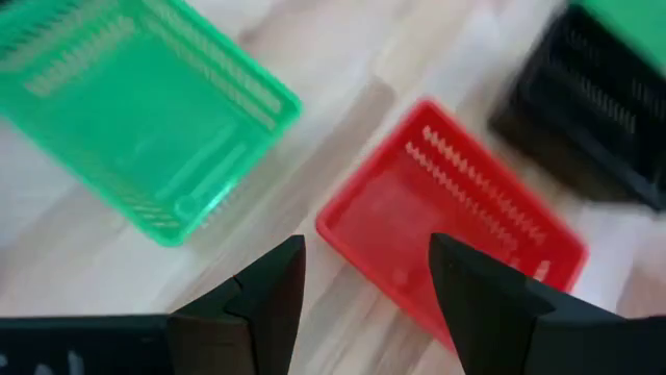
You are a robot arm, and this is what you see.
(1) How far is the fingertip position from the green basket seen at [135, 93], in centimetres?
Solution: 22.1 centimetres
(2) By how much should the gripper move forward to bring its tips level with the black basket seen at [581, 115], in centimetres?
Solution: 23.4 centimetres
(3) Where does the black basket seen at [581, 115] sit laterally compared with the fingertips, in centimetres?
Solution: Right by 22.7 centimetres
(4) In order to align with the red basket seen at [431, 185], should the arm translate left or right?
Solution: Right
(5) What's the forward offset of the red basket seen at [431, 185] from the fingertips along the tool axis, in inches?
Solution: 6.4 inches
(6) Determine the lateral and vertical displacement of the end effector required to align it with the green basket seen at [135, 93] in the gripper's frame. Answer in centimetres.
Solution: Left by 15.4 centimetres; up by 3.9 centimetres
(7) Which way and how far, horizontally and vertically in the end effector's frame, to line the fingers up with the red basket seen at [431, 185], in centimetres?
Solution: Right by 6.7 centimetres; down by 3.4 centimetres
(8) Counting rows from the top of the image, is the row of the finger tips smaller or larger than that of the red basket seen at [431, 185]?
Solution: Larger
